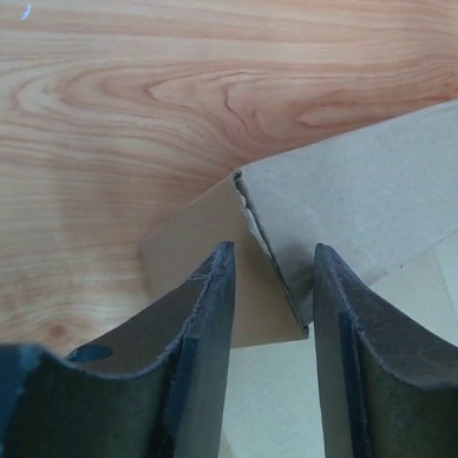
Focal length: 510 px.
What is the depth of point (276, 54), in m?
0.278
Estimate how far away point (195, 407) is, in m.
0.074
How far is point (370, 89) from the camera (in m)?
0.315
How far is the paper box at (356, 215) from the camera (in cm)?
16.3
